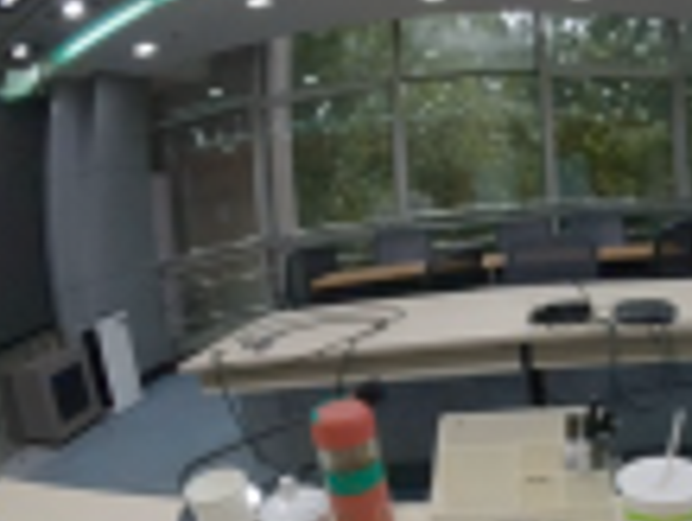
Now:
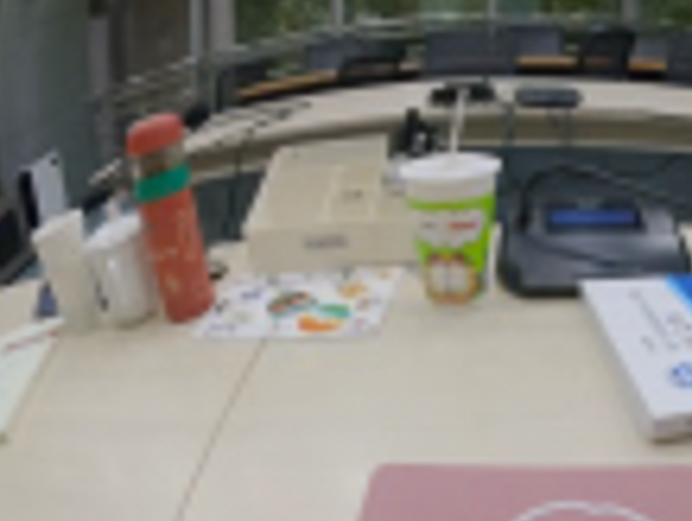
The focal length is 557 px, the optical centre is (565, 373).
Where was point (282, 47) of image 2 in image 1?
[350, 233]
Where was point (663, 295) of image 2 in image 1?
out of view
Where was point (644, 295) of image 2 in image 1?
out of view
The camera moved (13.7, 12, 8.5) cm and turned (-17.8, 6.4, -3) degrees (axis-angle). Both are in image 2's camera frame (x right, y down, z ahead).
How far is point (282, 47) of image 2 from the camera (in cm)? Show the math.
Match in image 1: (350, 233)
Lens distortion: too large to triangulate
Depth ≈ 394.0 cm
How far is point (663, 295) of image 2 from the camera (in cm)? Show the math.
Match in image 1: out of view, so can't triangulate
Depth ≈ 51.5 cm
